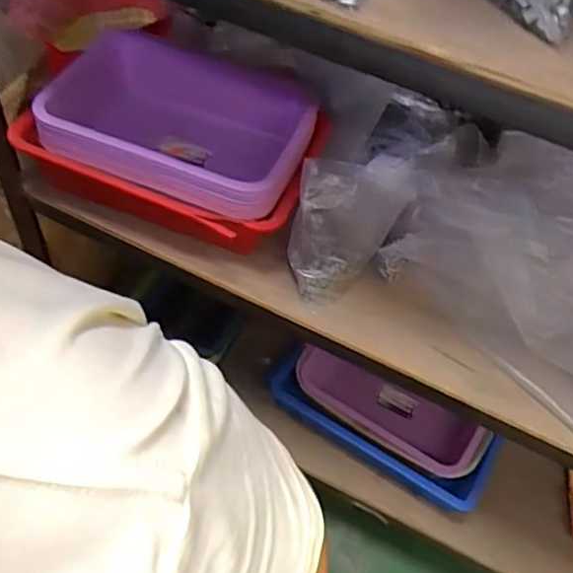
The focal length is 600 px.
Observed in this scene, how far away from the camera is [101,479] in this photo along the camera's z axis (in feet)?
0.504

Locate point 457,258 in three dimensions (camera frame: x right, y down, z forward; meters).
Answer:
(0.205, -0.033, 0.721)

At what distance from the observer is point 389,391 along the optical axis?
1075 mm

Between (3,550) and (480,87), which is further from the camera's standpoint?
(480,87)

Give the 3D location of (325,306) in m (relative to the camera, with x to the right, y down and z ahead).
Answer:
(0.048, 0.024, 0.729)

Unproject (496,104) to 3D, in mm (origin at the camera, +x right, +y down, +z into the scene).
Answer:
(151, -131, 431)

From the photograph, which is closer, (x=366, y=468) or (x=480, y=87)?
(x=480, y=87)

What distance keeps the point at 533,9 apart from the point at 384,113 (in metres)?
0.389

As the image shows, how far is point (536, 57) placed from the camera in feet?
1.360

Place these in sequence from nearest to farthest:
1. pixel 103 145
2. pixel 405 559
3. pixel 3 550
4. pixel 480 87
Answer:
pixel 3 550
pixel 480 87
pixel 103 145
pixel 405 559

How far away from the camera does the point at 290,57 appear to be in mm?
787

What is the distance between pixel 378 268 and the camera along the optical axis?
74.4 centimetres

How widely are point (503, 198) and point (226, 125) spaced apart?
0.389 meters

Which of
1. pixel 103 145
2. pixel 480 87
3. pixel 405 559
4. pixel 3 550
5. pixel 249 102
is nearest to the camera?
pixel 3 550

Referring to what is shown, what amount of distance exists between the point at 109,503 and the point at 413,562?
1089 millimetres

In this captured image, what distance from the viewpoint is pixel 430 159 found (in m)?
0.806

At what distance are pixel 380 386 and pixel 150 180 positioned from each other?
602 mm

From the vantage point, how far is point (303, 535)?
0.290 m

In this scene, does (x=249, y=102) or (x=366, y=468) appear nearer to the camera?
(x=249, y=102)

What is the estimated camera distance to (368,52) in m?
0.441

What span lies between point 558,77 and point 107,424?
38.4 centimetres

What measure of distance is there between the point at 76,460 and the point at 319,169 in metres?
0.552

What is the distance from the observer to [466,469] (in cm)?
92.4
